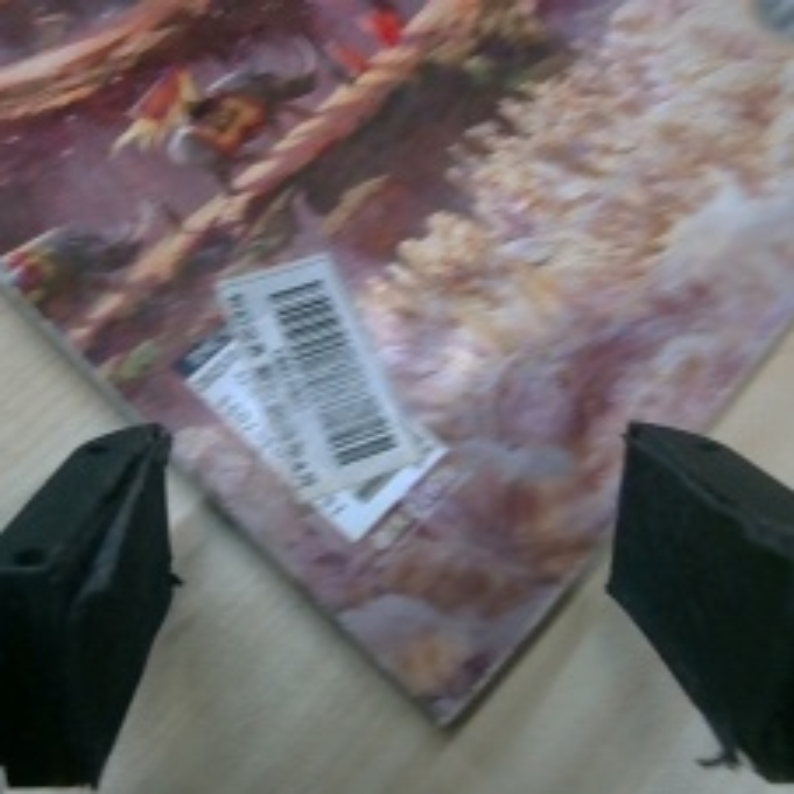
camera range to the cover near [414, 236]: 12.9 cm
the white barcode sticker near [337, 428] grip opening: 1.8 cm
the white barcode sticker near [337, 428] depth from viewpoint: 11.3 cm
